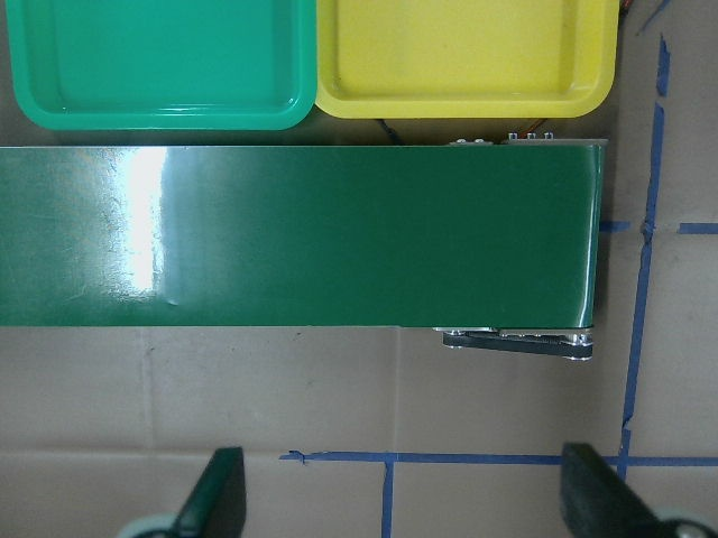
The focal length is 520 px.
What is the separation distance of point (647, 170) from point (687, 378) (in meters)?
0.211

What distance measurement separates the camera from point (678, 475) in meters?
0.532

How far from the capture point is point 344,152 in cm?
41.1

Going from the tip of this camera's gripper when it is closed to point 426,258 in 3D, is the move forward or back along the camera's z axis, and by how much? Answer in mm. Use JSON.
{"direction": "forward", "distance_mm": 264}

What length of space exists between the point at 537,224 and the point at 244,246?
0.239m

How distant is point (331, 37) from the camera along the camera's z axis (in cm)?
45.5

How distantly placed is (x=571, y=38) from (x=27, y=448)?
0.666 meters

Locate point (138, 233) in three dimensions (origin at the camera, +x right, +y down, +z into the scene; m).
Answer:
(-0.185, -0.026, 0.422)

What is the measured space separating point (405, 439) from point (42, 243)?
378mm

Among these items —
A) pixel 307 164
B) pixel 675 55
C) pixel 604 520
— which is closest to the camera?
pixel 604 520

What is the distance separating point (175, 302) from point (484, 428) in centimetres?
32.3

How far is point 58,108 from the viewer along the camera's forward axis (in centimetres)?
46.1

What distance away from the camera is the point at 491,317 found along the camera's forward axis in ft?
1.415

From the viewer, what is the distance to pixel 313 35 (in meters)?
0.434

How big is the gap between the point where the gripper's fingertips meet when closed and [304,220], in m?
0.284

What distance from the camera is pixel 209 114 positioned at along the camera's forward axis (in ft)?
1.470

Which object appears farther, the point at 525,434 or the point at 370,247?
the point at 525,434

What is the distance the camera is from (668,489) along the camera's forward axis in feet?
1.755

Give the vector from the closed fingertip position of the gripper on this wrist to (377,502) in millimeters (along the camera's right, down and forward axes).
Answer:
(2, 188, 381)

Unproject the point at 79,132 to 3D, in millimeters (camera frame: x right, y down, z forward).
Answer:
(-264, -122, 476)

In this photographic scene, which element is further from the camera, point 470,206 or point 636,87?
point 636,87

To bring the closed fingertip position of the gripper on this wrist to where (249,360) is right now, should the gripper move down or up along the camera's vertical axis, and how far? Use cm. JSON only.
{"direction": "down", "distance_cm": 3.4}

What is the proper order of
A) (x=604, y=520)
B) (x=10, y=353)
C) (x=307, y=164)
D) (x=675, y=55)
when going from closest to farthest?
(x=604, y=520), (x=307, y=164), (x=675, y=55), (x=10, y=353)

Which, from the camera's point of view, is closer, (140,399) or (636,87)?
(636,87)

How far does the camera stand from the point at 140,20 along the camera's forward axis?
0.458 meters

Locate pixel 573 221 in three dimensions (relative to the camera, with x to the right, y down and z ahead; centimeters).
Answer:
(16.8, -3.6, 41.7)

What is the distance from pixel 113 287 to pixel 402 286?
239 mm
